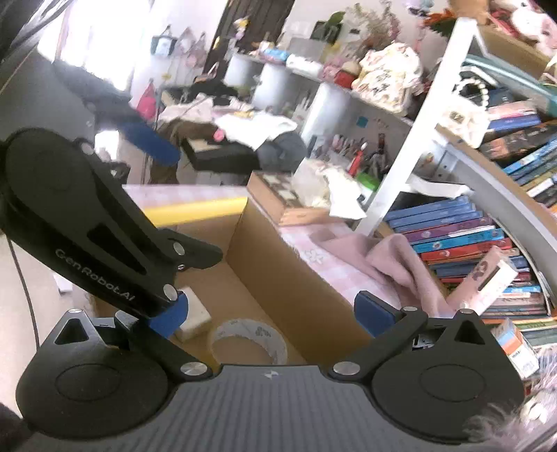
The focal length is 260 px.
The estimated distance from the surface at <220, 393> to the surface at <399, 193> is 64.5 centimetres.
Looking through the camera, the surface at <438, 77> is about 38.3 centimetres away.
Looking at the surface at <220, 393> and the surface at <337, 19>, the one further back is the surface at <337, 19>.
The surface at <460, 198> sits 46.9 centimetres from the camera.
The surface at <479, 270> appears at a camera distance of 37.7 centimetres.
